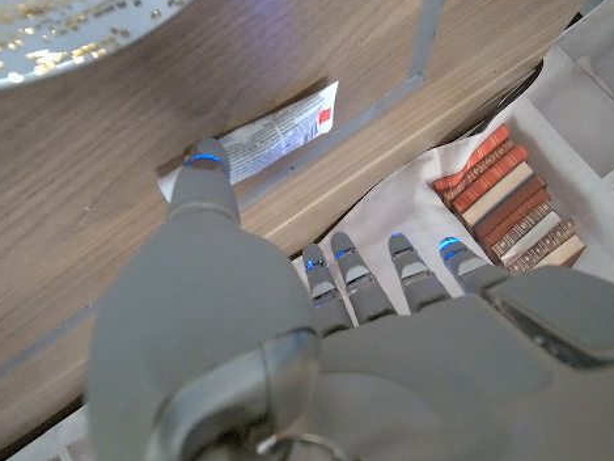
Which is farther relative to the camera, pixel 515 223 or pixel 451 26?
pixel 515 223

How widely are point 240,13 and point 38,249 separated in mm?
167

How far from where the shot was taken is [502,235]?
0.403 meters

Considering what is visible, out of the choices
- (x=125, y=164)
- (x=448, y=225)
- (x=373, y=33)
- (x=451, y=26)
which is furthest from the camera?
(x=448, y=225)

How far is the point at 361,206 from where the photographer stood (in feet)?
1.418

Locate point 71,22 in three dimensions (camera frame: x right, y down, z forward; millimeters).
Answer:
(-71, -57, 91)

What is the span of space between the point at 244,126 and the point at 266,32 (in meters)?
0.051

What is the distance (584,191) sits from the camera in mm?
401

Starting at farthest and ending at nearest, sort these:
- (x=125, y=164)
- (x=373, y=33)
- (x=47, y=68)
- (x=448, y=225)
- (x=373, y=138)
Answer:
(x=448, y=225)
(x=373, y=138)
(x=373, y=33)
(x=125, y=164)
(x=47, y=68)

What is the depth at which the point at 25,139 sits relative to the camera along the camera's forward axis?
0.399ft

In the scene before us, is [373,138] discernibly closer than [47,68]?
No

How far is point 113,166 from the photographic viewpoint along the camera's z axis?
155mm

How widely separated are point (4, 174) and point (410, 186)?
389 millimetres

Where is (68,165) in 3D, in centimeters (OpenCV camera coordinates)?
(-11.4, -2.8, 14.1)

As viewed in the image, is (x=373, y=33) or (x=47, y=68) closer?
(x=47, y=68)

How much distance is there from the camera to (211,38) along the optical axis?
130mm

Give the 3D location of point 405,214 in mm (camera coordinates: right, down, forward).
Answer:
(137, -20, 404)

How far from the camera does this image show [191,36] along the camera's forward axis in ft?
0.409

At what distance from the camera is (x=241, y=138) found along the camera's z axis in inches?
6.86

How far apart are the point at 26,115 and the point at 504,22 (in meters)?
0.330

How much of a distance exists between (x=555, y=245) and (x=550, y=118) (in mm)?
167

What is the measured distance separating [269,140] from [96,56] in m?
0.092

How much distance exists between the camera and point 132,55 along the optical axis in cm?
11.9
